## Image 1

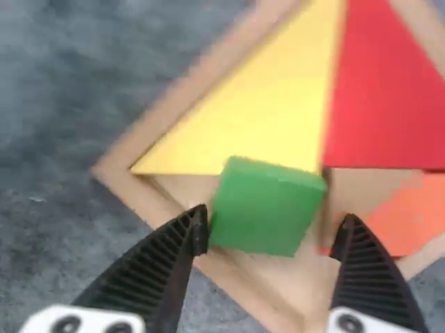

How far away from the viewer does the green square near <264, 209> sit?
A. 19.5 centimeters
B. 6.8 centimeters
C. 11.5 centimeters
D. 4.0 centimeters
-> C
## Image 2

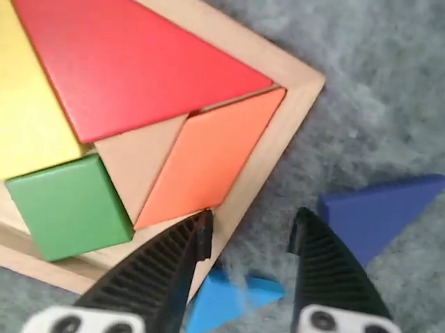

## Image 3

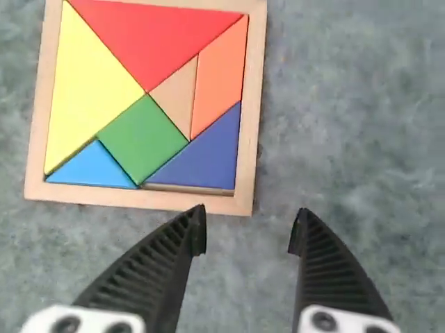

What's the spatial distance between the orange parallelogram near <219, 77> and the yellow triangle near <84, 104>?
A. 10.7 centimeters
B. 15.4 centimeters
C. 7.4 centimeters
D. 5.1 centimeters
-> C
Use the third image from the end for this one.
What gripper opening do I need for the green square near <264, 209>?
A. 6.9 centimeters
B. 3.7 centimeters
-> B
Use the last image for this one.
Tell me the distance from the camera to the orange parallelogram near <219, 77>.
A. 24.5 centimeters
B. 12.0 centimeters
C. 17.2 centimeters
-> C
